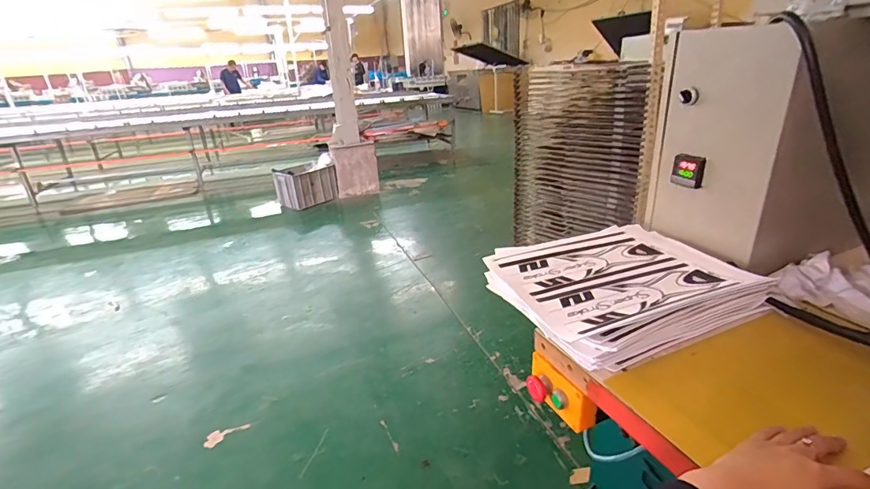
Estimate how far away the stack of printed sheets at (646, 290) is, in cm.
70.2
